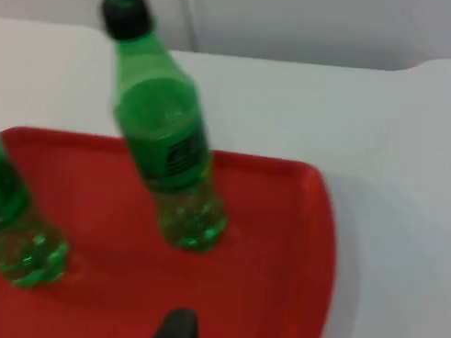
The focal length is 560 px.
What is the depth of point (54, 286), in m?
0.49
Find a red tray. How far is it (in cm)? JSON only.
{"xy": [71, 335], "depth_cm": 45.9}
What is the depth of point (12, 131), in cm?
59.5
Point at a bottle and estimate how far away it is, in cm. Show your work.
Location: (156, 108)
Endpoints: (120, 130), (200, 111)
Size in pixels = √((200 − 120)² + (130 − 111)²) = 82 px
Actual size ≈ 5.6 cm
Distance from the camera = focal length × actual size / size in pixels = 560 × 5.6 / 82 = 38.2 cm
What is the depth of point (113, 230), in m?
0.52
